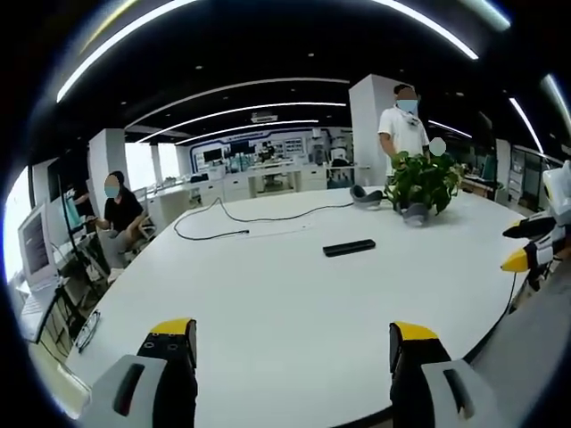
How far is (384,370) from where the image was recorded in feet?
0.60

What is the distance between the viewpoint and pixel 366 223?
0.66 meters

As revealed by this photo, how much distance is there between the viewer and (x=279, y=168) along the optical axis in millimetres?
2776

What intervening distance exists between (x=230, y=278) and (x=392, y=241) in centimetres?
46.7

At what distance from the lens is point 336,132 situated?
16.044 ft

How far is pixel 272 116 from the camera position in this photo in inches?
186.06

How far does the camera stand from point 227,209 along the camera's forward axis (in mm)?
1017

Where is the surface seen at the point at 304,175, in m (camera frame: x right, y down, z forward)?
(0.145, -0.792, 2.694)

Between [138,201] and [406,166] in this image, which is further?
[138,201]

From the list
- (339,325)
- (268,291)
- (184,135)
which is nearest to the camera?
(339,325)

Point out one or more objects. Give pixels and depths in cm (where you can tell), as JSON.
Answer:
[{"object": "desk", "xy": [178, 276], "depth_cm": 43.2}, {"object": "black remote control", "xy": [349, 247], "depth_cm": 49.8}, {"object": "potted green plant", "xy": [421, 185], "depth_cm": 61.6}, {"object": "dark headset", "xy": [366, 196], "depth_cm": 78.7}, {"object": "black cable", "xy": [241, 220]}, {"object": "large white oval table", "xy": [268, 303], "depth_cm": 34.3}]

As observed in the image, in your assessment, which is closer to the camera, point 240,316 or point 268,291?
point 240,316

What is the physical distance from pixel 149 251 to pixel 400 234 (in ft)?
3.06

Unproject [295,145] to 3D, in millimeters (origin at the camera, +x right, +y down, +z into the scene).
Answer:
(25, -2280, 4808)

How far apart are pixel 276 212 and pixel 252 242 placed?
11.44 inches

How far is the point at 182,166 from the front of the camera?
15.153 ft

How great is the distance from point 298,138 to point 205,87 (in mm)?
2980

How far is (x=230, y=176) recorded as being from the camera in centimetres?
255.7
